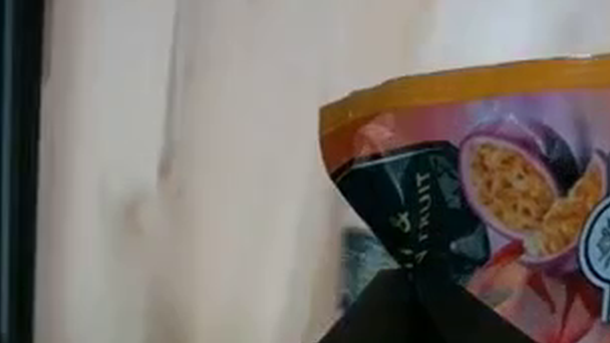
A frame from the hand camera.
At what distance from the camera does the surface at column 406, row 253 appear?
0.104m from the camera.

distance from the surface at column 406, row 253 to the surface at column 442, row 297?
Around 0.015m.

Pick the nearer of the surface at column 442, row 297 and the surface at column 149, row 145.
The surface at column 442, row 297, it seems.

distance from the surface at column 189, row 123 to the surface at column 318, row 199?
I get 0.081m.

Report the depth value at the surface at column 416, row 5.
Maybe 0.260m.

